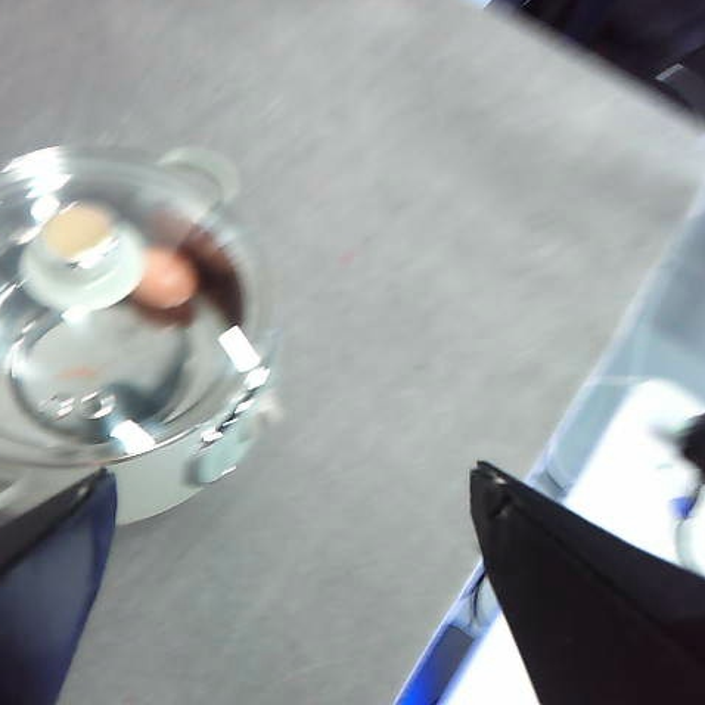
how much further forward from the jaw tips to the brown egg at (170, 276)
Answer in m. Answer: About 0.392 metres, forward only.
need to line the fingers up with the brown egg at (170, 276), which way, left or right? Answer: The answer is left.
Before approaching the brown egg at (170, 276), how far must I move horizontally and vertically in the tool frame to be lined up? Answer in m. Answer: Shift 0.096 metres left and 0.055 metres down.
